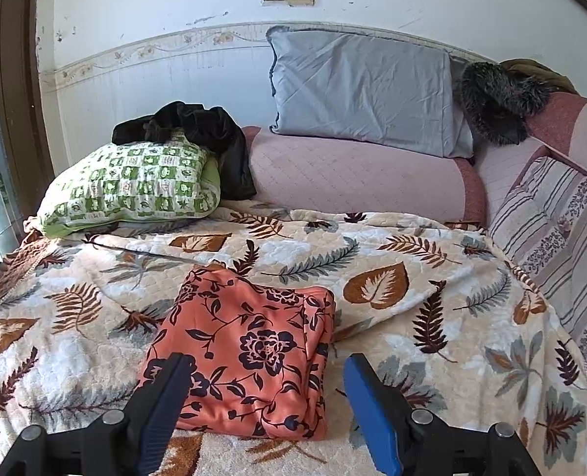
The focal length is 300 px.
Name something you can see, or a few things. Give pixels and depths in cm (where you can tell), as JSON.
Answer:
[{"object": "striped cushion", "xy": [576, 245]}, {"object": "pink bolster", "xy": [356, 176], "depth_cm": 78.5}, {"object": "black garment", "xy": [200, 132], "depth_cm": 77.2}, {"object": "green checked pillow", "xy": [131, 187], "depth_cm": 63.5}, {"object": "leaf-patterned blanket", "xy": [429, 323], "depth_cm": 47.7}, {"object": "grey pillow", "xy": [362, 88], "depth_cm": 80.3}]

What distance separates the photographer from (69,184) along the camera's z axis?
61.4 cm

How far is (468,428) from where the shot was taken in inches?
11.45

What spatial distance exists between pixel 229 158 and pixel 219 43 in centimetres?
46.8

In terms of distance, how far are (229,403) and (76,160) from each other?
1334mm

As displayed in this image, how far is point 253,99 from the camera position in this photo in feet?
3.117

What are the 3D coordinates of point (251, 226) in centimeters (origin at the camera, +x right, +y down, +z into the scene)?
(-10.2, -2.8, 73.6)

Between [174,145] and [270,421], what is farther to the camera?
[174,145]

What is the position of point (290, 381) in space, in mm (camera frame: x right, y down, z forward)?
(-1, 154, 297)

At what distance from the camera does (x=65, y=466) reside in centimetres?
4.8

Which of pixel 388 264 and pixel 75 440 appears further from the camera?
pixel 388 264

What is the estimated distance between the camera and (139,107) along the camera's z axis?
0.971 metres

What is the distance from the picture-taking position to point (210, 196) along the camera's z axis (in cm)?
70.4

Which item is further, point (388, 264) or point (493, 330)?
point (388, 264)

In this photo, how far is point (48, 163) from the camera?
962mm

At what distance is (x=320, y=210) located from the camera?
0.797m

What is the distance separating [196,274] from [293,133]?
1.875 feet

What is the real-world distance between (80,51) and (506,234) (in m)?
1.631
